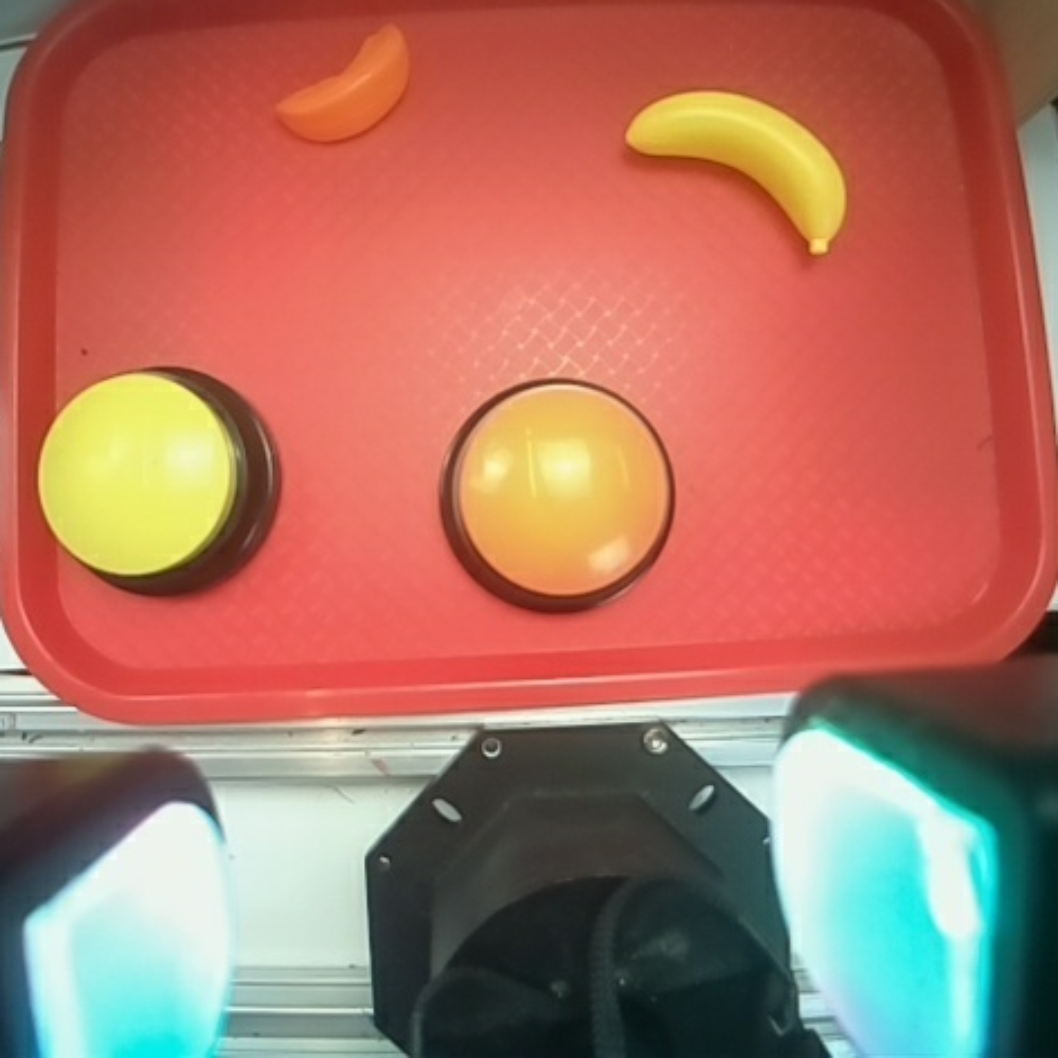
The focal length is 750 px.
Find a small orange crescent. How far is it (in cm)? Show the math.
Location: (350, 95)
Endpoints: (296, 136), (408, 54)
Size in pixels = sqrt((408 - 296)**2 + (136 - 54)**2) = 139 px
True size ~ 6.0 cm
Depth = focal length * true size / size in pixels = 750 * 6.0 / 139 = 32.4 cm
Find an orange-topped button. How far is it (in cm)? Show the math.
Location: (561, 494)
Endpoints: (558, 379), (558, 611)
Size in pixels = 611 - 379 = 232 px
True size ~ 9.1 cm
Depth = focal length * true size / size in pixels = 750 * 9.1 / 232 = 29.4 cm
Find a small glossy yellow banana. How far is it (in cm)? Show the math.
Location: (748, 163)
Endpoints: (658, 101), (844, 211)
Size in pixels = sqrt((844 - 658)**2 + (211 - 101)**2) = 216 px
True size ~ 9.0 cm
Depth = focal length * true size / size in pixels = 750 * 9.0 / 216 = 31.2 cm
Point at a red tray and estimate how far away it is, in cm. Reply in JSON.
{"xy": [503, 273], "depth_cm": 31.6}
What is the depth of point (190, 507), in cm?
27.2
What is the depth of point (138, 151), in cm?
31.5
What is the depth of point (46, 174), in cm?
31.1
